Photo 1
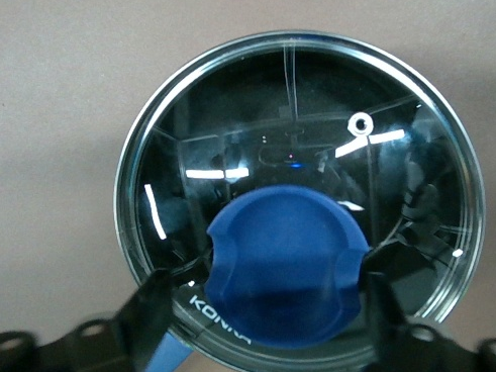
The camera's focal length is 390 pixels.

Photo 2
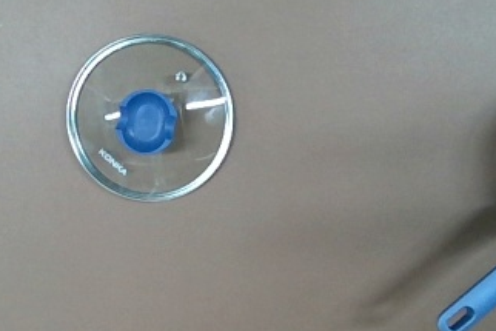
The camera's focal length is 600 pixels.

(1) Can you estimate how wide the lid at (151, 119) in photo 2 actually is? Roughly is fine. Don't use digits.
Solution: seventeen centimetres
